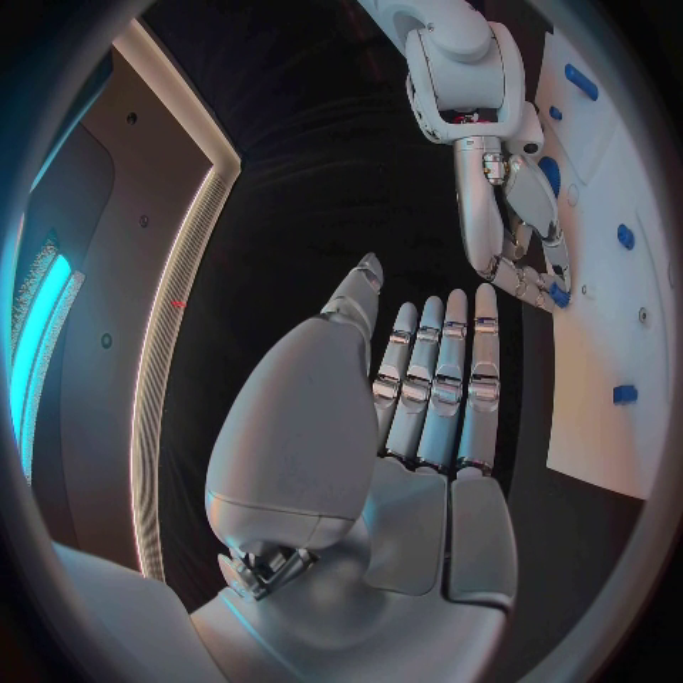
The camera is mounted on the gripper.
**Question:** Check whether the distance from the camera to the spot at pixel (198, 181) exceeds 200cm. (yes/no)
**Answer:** No

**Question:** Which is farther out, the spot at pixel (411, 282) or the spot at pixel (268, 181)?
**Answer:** The spot at pixel (268, 181)

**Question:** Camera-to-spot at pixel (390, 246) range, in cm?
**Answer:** ~72.0cm

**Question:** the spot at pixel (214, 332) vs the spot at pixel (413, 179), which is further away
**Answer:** The spot at pixel (214, 332)

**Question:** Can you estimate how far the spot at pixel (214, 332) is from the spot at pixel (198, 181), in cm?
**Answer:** ~99.2cm

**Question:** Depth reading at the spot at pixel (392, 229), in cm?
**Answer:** ~73.5cm

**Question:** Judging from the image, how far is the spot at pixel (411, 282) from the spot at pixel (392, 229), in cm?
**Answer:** ~21.3cm

